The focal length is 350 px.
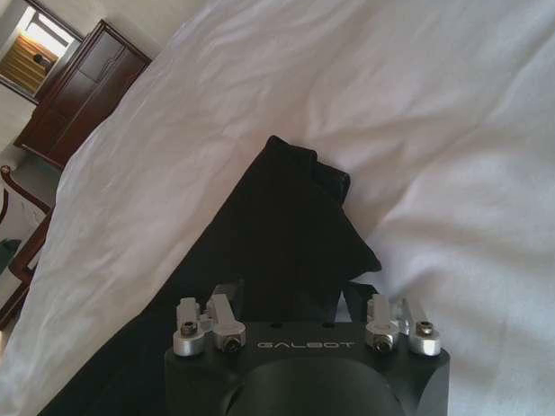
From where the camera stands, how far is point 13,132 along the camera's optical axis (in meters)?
3.010

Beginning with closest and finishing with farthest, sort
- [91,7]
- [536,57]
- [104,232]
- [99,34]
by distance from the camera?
1. [536,57]
2. [104,232]
3. [99,34]
4. [91,7]

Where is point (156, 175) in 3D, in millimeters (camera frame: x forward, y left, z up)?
(591, 203, 54)

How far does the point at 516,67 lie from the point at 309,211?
0.163m

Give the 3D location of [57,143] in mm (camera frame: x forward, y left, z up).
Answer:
(2758, 1734, 510)

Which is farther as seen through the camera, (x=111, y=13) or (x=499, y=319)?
(x=111, y=13)

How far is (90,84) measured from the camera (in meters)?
2.665

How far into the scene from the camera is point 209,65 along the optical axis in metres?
0.697

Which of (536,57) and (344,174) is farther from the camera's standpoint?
(344,174)

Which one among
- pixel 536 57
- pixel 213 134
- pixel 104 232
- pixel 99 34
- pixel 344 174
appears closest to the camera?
pixel 536 57

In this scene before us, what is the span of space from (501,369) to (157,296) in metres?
0.320

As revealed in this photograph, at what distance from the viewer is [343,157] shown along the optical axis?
291 mm

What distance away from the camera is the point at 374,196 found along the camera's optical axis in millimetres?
249

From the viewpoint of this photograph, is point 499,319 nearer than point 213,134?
Yes

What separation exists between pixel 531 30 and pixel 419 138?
0.091 m

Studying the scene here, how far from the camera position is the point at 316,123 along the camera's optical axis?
346 mm

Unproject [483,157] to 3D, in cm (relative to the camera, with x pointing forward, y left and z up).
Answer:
(20.8, -12.2, 3.0)

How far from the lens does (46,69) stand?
9.413ft

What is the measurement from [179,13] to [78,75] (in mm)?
1041

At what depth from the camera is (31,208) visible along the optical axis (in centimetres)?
271.2

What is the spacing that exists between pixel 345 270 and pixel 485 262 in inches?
3.21

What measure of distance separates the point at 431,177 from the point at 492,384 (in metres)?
0.120

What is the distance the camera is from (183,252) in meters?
0.425
